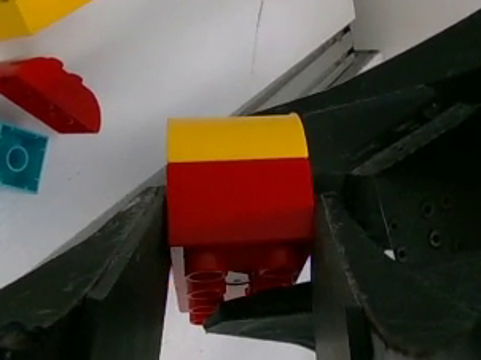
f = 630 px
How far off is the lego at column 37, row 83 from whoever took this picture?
319 millimetres

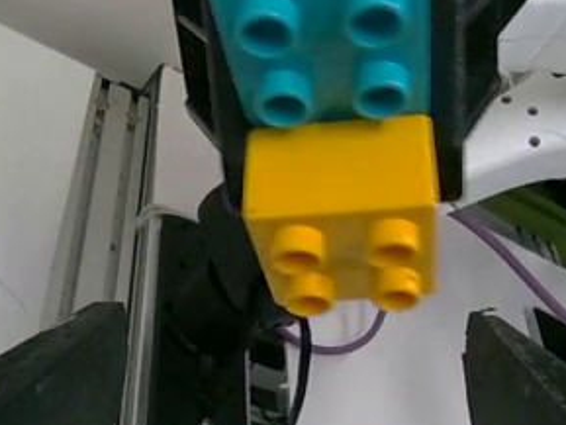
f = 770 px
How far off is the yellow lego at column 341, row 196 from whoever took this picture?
125 millimetres

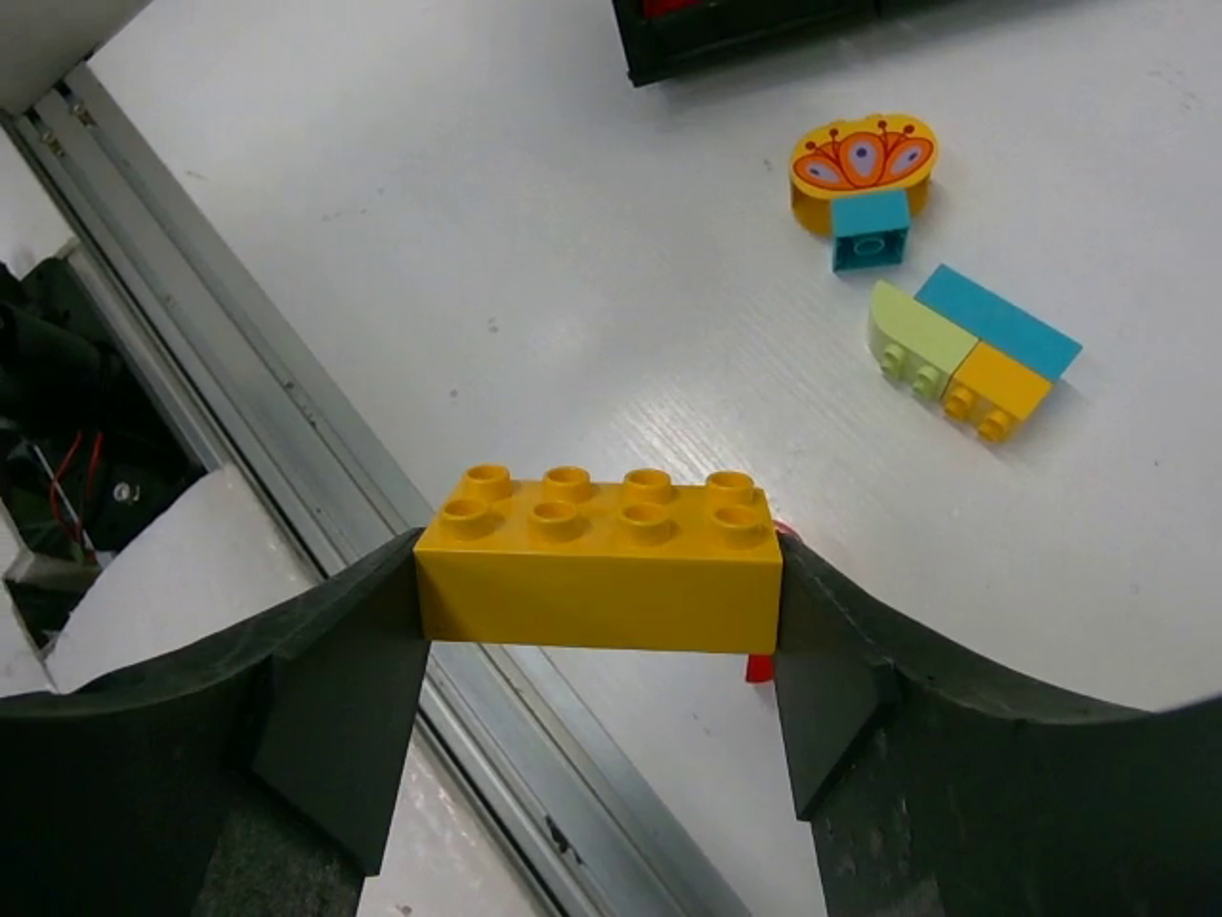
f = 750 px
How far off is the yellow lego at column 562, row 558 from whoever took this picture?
126 millimetres

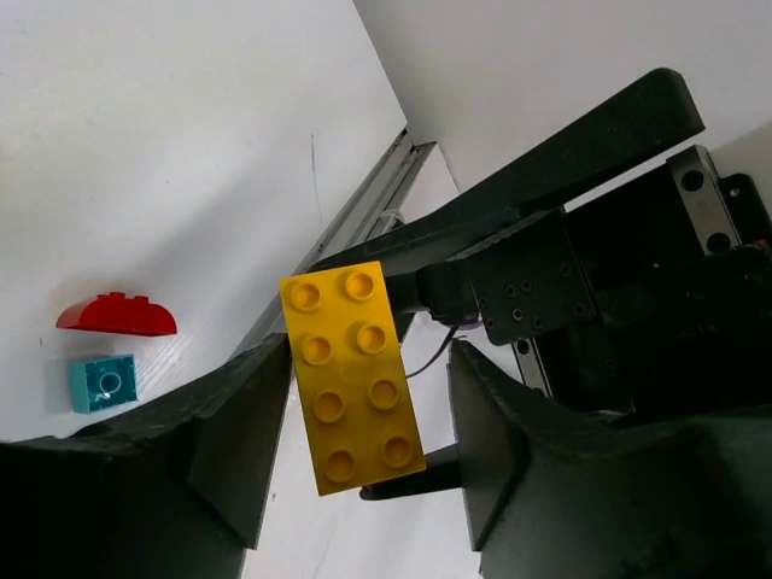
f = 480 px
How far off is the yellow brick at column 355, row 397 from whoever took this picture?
137 millimetres

